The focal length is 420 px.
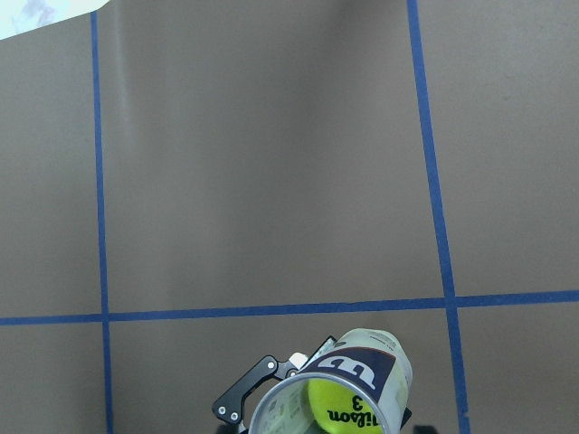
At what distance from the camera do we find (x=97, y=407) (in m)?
0.516

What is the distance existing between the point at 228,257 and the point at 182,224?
0.072 m

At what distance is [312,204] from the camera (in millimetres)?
450

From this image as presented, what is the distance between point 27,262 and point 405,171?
0.507 metres

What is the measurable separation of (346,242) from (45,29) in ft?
1.716

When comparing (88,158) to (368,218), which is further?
(88,158)

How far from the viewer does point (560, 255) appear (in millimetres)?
376

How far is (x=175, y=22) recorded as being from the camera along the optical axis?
521 mm

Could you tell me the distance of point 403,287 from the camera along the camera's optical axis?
415 millimetres

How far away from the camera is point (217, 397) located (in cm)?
46.8

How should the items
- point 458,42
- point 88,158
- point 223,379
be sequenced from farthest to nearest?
point 88,158 → point 223,379 → point 458,42

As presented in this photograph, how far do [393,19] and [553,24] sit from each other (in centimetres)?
14.9

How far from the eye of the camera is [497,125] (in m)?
0.400

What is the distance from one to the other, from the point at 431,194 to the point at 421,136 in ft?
0.196

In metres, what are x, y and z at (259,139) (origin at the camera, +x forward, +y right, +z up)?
(0.475, -0.035, 0.086)

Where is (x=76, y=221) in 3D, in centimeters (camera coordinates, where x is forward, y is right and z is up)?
(54.6, -27.9, -0.9)

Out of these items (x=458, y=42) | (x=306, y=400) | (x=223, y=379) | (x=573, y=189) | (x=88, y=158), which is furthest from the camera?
(x=88, y=158)

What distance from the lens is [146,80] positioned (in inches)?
20.79

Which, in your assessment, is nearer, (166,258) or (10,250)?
(166,258)

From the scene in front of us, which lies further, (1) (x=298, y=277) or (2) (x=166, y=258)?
(2) (x=166, y=258)

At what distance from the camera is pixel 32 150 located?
57.8 centimetres

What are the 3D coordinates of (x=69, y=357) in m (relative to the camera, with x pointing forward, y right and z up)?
(0.534, -0.283, -0.183)

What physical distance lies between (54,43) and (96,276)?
33.1 centimetres
